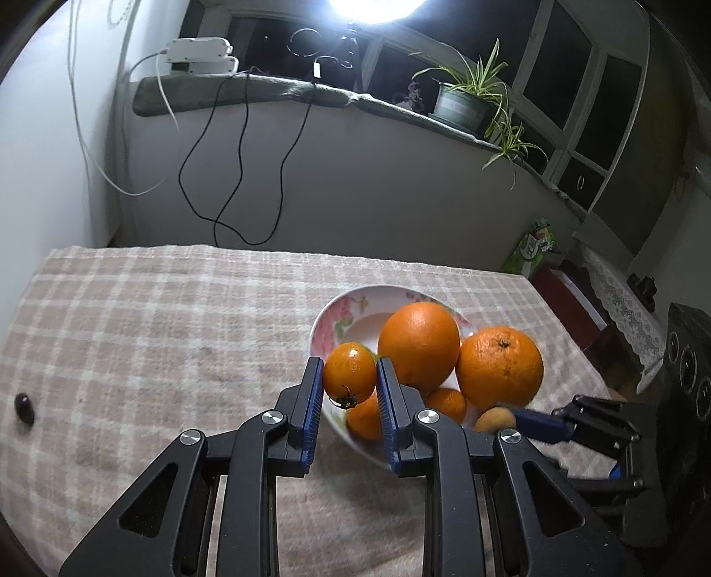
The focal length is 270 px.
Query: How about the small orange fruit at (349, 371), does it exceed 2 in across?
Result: No
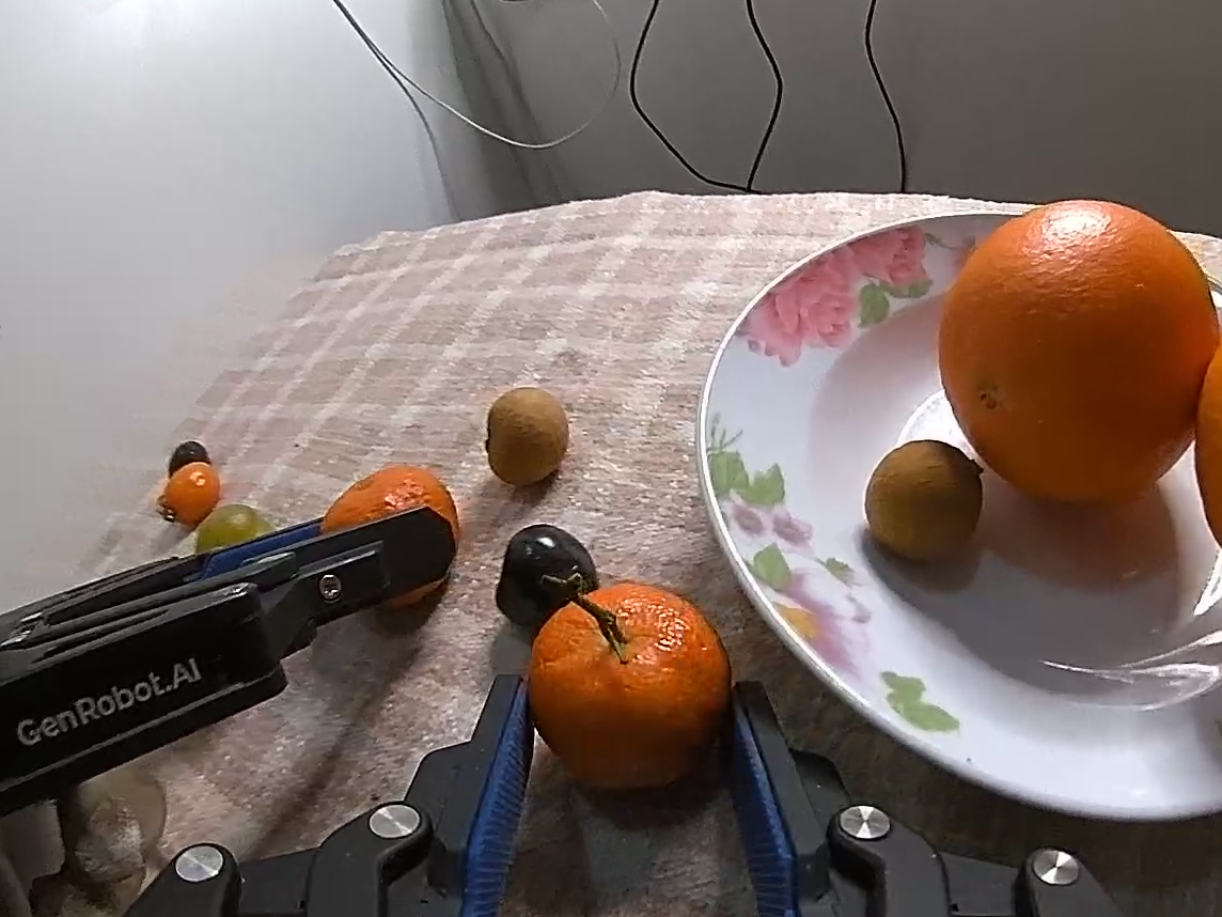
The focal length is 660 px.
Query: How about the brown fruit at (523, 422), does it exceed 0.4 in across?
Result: Yes
